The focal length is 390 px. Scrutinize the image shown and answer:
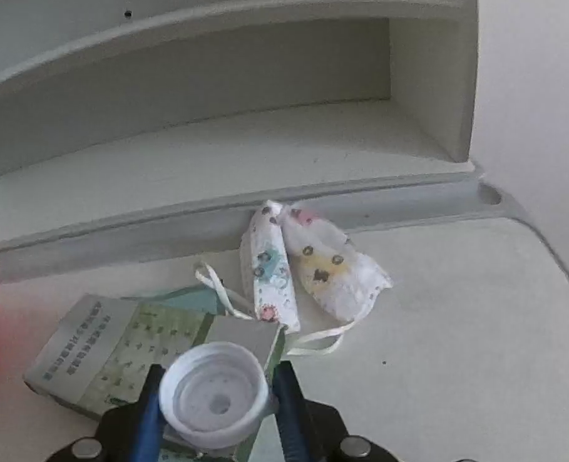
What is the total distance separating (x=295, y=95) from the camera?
1.288ft

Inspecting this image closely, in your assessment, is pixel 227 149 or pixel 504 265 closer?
pixel 504 265

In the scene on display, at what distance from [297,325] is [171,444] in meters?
0.073

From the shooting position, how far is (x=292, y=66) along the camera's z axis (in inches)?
14.80

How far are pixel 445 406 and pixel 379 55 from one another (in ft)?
1.171

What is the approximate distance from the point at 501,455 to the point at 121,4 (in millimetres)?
441

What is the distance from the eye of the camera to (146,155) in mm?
323

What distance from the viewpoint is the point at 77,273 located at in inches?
7.78

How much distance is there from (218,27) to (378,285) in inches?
7.38

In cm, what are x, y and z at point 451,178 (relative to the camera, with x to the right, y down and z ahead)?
(11.5, -3.9, 24.5)

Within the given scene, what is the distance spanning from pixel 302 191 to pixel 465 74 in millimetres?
153

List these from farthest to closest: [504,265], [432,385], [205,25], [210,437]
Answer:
1. [205,25]
2. [504,265]
3. [432,385]
4. [210,437]

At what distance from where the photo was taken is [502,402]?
0.399 ft

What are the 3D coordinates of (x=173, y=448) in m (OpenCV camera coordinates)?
(-0.036, 0.073, 0.110)

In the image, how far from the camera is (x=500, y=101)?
1.456ft

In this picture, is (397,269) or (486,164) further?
(486,164)

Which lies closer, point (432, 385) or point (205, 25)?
point (432, 385)

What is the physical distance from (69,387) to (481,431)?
6.38 inches

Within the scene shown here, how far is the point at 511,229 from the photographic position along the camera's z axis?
198mm

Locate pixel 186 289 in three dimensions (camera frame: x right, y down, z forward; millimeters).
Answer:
(-46, 27, 176)

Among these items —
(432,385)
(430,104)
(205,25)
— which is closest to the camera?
(432,385)

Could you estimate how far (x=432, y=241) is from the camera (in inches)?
7.69

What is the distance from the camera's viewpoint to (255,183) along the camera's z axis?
258 mm
